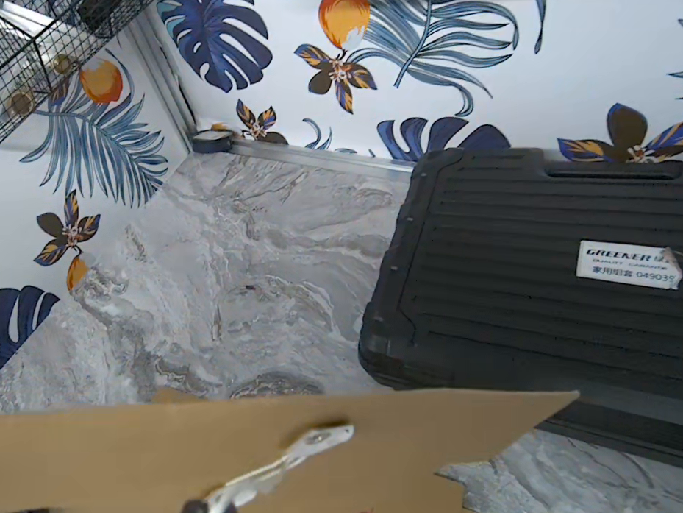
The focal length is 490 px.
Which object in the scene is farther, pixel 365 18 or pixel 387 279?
pixel 365 18

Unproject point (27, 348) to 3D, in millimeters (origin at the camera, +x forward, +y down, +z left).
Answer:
(669, 133, 481)

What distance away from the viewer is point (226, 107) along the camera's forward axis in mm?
886

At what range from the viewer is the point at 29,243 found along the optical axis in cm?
70.7

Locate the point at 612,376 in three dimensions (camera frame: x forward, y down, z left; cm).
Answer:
(44.3, 8.4, -19.5)

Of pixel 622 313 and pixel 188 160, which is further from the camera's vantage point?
pixel 188 160

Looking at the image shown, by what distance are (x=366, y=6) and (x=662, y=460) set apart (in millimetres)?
510

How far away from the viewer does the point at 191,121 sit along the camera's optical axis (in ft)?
3.079

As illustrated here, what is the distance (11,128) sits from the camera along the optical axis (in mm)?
521

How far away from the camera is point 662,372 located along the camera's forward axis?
1.438ft

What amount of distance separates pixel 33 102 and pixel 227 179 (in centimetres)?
35.3

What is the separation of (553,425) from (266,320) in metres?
0.313

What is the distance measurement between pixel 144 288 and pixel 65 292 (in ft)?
0.670

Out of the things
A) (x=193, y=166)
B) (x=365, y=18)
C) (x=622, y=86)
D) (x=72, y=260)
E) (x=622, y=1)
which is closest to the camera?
(x=622, y=1)

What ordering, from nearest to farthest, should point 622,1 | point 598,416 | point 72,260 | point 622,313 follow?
point 598,416
point 622,313
point 622,1
point 72,260

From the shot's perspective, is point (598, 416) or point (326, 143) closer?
point (598, 416)

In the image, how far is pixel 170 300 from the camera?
0.678 m

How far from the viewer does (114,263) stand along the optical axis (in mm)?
757

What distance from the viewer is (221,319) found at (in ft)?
2.102

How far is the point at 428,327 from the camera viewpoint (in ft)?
1.616

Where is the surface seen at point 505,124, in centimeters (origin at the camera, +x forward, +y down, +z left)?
(67.1, -15.2, -18.7)

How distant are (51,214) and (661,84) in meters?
0.798

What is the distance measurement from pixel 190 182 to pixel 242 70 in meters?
0.205
